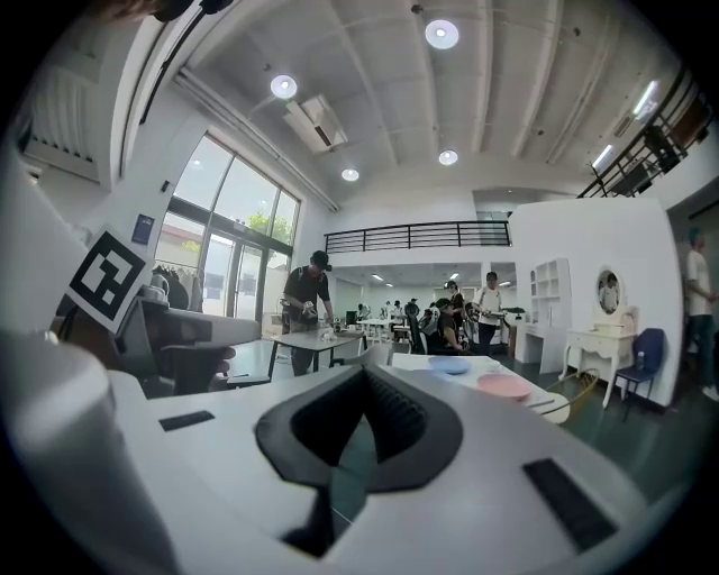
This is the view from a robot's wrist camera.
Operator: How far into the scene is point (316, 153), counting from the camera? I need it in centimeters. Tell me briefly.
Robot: 449 centimeters from the camera.
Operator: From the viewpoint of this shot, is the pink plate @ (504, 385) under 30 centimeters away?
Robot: No
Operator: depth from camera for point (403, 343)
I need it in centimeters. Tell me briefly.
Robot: 485 centimeters from the camera.
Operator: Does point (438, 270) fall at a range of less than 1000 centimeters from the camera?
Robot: Yes
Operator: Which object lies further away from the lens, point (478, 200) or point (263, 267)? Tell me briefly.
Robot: point (478, 200)
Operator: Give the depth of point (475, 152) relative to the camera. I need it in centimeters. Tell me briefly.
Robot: It's 414 centimeters away.
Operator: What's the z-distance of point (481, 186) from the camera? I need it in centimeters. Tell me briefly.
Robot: I'd estimate 433 centimeters.
